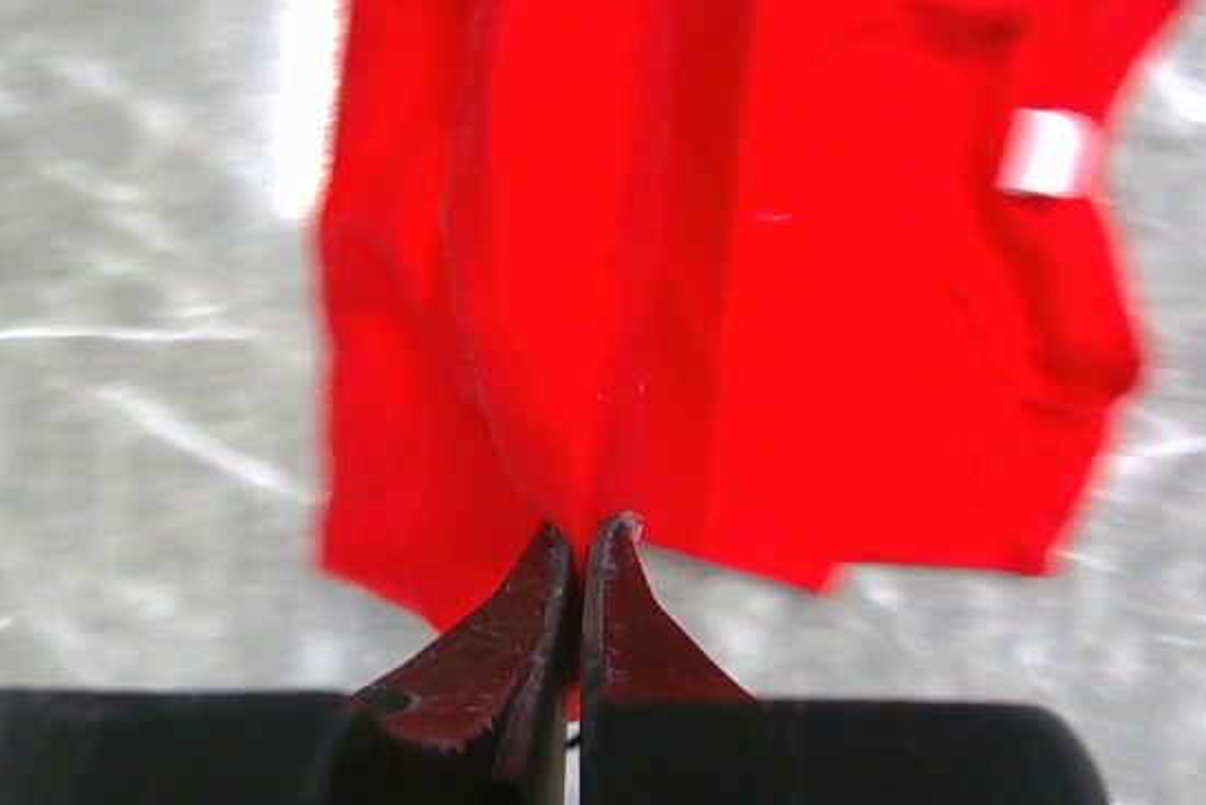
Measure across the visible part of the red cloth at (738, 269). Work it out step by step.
Real span: about 25.3 cm
Edges: (320, 269), (1116, 269)
Span in pixels = 1116 - 320 = 796 px
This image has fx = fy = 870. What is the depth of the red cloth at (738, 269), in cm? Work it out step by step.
Depth = focal length * real span / span in pixels = 870 * 25.3 / 796 = 27.7 cm
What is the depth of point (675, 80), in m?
0.259
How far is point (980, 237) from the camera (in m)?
0.279
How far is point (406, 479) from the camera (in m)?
0.243
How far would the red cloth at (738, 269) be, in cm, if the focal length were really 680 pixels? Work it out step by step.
Depth = focal length * real span / span in pixels = 680 * 25.3 / 796 = 21.6 cm
